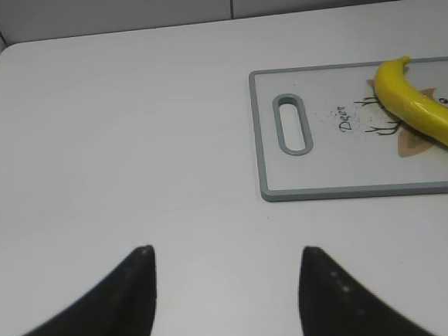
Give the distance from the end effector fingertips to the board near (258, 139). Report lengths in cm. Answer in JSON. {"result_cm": 35.8}
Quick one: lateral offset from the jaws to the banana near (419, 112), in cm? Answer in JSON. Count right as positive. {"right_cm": 22.2}
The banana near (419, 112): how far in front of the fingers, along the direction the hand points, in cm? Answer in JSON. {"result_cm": 33.2}
